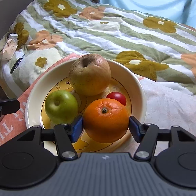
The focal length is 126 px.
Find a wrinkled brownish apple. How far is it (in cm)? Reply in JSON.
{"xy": [90, 74], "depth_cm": 18.4}
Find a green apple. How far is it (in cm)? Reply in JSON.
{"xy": [61, 107], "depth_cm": 16.6}
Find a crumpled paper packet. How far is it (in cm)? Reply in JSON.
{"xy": [10, 48], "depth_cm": 63.9}
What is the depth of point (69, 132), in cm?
9.7
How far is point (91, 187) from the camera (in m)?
0.04
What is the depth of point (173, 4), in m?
0.95
